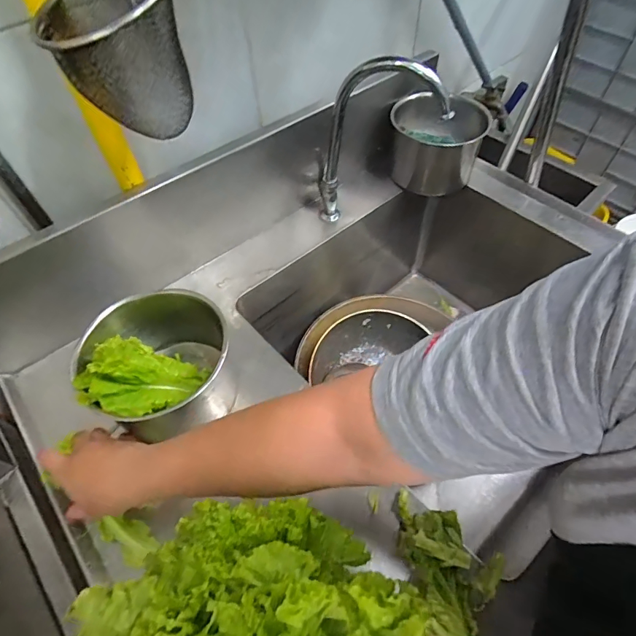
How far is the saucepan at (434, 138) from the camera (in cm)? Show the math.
Opposite edges: (430, 92), (430, 196)
Physical size: about 20.4 cm
Apparent size = 196 - 92 = 104 px
Focal length: about 410 px
Depth = focal length * physical size / apparent size = 410 * 20.4 / 104 = 80.4 cm
